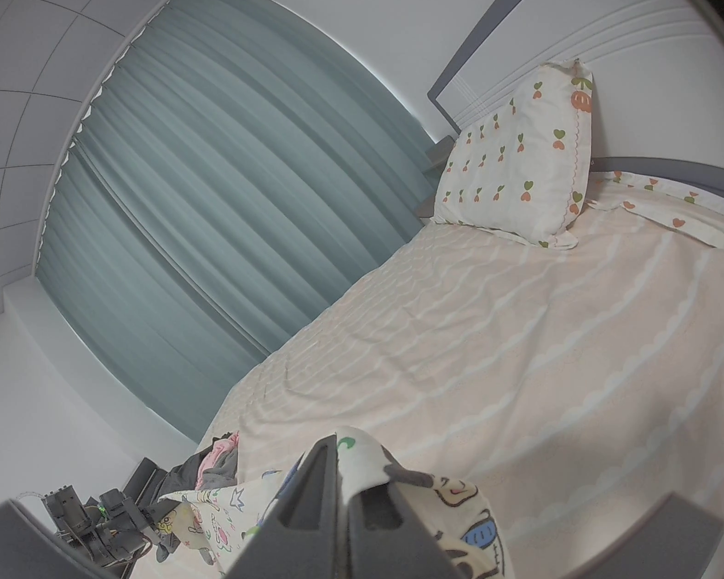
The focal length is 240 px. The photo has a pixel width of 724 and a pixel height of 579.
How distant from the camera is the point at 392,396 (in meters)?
0.398

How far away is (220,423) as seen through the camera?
971 millimetres

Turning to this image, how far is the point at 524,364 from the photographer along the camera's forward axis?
269mm

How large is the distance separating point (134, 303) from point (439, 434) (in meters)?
2.177

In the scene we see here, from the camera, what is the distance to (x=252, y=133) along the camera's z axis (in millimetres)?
1146

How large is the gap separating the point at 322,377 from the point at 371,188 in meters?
1.085

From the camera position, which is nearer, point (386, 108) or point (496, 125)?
point (496, 125)

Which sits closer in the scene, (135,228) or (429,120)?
(429,120)

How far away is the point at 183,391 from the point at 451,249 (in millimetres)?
2308

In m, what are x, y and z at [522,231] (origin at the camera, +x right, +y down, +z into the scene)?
(0.335, -0.126, 0.448)

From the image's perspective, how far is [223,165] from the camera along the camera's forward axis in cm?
117.9

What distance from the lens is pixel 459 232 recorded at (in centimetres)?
74.9

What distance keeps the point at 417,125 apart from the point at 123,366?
3.077 m

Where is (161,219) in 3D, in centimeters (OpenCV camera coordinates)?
(-129.6, -50.0, 121.4)

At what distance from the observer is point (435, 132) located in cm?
112.4

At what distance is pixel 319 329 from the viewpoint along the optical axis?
1.009 meters

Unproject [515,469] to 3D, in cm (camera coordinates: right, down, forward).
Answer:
(15.8, 17.0, 17.4)

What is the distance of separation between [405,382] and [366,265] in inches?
42.61

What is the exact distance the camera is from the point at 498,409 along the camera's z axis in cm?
24.8

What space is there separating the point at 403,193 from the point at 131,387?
9.697ft

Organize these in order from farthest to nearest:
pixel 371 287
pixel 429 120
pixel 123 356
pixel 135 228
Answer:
pixel 123 356, pixel 135 228, pixel 429 120, pixel 371 287

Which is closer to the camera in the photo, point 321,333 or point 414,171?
point 321,333

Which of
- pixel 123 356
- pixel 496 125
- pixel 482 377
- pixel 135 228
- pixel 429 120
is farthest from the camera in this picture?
pixel 123 356
